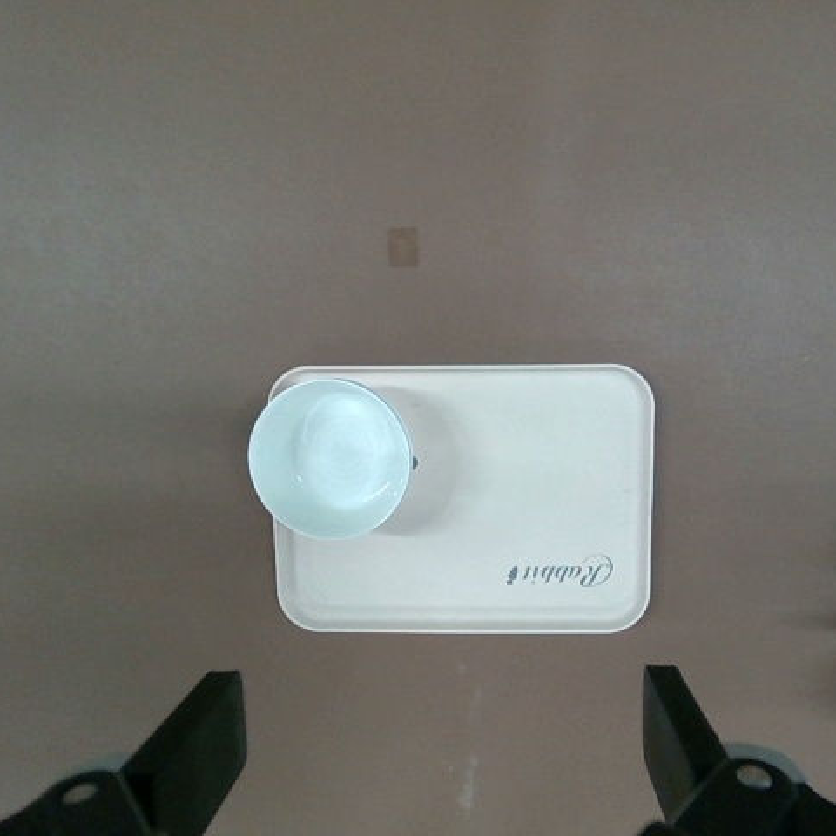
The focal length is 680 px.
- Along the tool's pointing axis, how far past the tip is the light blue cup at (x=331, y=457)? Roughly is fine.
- 37 centimeters
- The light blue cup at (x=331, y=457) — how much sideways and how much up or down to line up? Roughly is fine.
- Left by 11 centimeters / up by 0 centimeters
